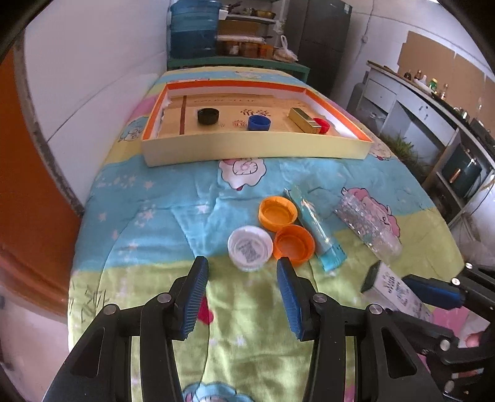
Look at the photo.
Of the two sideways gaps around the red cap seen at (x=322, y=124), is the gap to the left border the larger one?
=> yes
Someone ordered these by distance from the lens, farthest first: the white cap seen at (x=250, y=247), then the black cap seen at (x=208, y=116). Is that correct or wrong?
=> wrong
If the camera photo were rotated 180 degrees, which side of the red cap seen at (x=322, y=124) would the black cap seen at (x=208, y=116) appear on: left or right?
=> right
